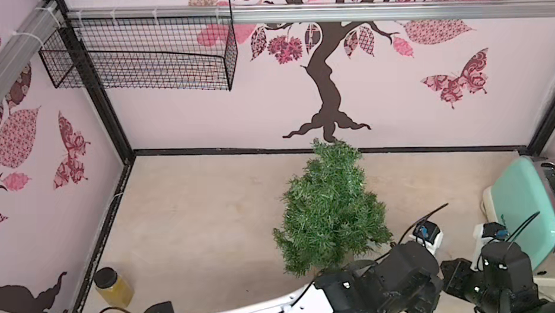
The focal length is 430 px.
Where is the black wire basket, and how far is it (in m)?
(207, 56), 0.839 m
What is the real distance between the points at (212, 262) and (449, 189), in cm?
64.4
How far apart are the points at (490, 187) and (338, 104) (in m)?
0.455
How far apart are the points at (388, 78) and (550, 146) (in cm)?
52.1
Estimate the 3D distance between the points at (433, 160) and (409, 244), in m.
0.681
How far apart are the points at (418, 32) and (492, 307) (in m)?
0.664
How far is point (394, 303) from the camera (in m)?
0.594
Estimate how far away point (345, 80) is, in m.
1.125
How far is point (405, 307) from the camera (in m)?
0.625
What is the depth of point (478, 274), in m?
0.736
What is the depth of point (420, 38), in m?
1.039
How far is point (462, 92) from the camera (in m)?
1.167
